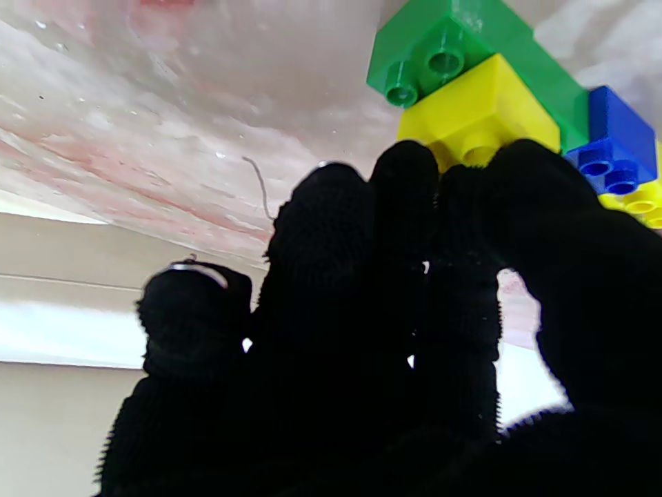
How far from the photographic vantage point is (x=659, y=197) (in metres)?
0.130

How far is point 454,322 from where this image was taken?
110mm

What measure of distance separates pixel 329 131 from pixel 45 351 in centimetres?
36.3

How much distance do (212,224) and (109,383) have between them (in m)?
0.194

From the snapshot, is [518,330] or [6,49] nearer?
[6,49]

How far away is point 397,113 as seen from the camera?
0.485 feet

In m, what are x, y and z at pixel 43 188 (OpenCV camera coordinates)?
(-0.259, -0.055, 0.350)

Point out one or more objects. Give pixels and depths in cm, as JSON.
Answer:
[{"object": "green brick", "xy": [444, 54], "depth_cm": 9.5}]

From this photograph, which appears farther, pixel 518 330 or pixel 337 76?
pixel 518 330

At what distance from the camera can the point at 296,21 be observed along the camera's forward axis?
0.118 meters

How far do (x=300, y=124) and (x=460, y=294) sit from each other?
105 mm

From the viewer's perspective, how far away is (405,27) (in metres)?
0.099

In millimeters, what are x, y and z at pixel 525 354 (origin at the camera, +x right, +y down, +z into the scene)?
(353, 191, 664)

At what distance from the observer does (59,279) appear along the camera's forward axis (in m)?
0.385

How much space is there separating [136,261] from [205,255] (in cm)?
7.2

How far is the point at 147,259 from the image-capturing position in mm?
425

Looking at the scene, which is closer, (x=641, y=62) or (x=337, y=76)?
(x=641, y=62)

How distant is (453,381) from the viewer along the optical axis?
10.5 cm
